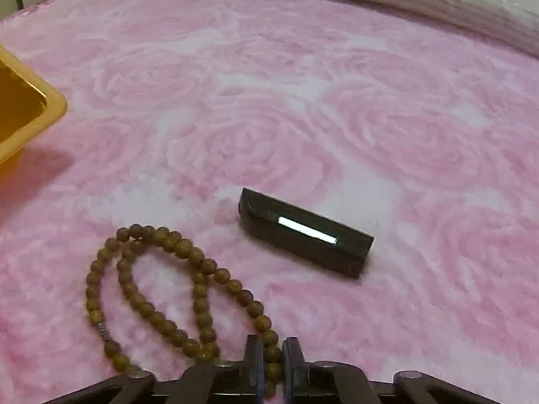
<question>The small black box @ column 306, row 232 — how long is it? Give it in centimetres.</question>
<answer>7.0 centimetres</answer>
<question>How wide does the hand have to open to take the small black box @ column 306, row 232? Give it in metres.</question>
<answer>0.023 metres</answer>
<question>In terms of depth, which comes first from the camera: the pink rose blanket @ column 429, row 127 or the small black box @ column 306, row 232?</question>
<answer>the small black box</answer>
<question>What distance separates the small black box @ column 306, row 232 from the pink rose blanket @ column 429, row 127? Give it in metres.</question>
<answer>0.171 metres</answer>
